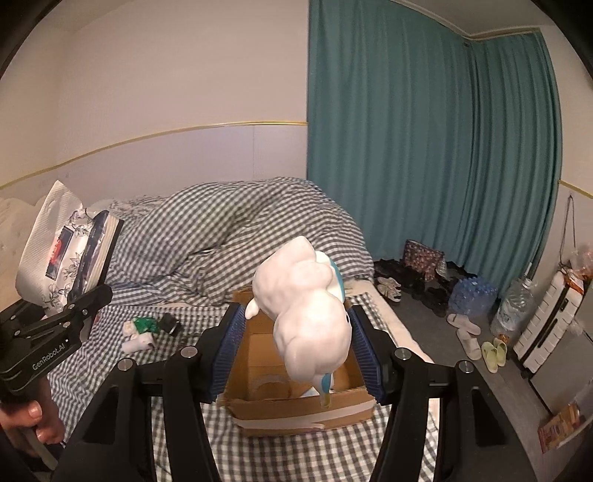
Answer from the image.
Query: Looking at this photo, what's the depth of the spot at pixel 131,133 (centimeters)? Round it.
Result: 108 centimeters.
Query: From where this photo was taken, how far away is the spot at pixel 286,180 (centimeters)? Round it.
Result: 79 centimeters.
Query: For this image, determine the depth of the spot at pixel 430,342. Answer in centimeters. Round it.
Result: 115 centimeters.
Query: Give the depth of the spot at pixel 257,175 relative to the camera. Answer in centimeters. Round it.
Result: 136 centimeters.
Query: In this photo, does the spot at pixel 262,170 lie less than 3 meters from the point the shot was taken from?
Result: Yep.
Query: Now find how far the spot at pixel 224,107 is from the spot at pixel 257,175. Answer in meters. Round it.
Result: 0.49 meters.
